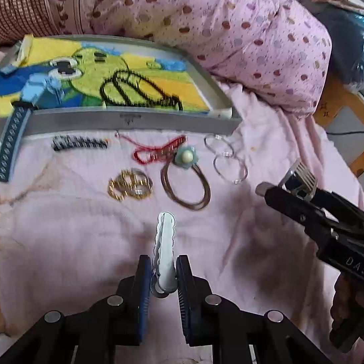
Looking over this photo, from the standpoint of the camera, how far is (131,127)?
222mm

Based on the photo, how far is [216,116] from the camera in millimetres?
253

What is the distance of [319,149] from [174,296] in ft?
1.48

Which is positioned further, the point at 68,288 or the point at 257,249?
the point at 257,249

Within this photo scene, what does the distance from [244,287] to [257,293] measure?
0.02 metres

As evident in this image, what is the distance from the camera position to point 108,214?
0.490ft

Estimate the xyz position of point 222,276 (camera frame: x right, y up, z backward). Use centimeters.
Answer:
(3.6, -7.8, -15.6)

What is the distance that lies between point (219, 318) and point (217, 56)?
0.45 m

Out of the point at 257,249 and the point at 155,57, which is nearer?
the point at 257,249

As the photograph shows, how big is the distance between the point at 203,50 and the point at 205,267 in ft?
1.34

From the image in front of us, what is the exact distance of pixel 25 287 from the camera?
0.300 feet

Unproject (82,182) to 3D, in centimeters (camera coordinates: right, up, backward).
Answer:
(-8.3, 0.1, -15.8)

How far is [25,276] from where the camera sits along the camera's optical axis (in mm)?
95

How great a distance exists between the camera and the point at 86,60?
0.938 feet

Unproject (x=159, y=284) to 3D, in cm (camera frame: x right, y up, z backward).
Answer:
(-1.2, -5.5, -10.0)

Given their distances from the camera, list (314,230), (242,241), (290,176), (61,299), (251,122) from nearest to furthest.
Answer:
(61,299), (314,230), (290,176), (242,241), (251,122)

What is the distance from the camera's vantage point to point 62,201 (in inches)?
5.46

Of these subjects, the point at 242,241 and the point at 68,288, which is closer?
the point at 68,288

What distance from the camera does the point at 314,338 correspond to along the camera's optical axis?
14.0 cm

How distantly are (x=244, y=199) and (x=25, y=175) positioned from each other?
22.5 cm

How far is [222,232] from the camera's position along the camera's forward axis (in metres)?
0.18

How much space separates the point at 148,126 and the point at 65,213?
139 mm

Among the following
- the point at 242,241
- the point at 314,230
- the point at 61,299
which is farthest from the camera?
the point at 242,241
